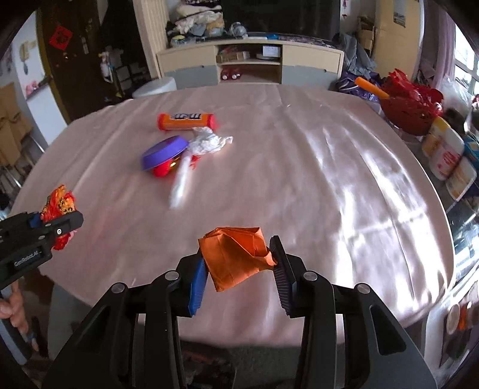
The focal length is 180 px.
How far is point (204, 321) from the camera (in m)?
0.124
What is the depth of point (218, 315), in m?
0.127
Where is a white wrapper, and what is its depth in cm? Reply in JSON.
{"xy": [180, 179], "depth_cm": 21.1}
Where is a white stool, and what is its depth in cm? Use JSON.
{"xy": [155, 86], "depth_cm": 102.4}
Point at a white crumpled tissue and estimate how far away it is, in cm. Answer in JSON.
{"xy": [209, 142], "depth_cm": 23.6}
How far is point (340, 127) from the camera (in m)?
0.282
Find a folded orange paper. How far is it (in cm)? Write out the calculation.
Pixel: (236, 254)
Endpoints: (207, 265), (264, 239)
Size in pixels = √((264 − 207)² + (265 − 239)²) = 63 px
True size ≈ 3.3 cm
Depth = focal length × true size / size in pixels = 180 × 3.3 / 63 = 9.4 cm
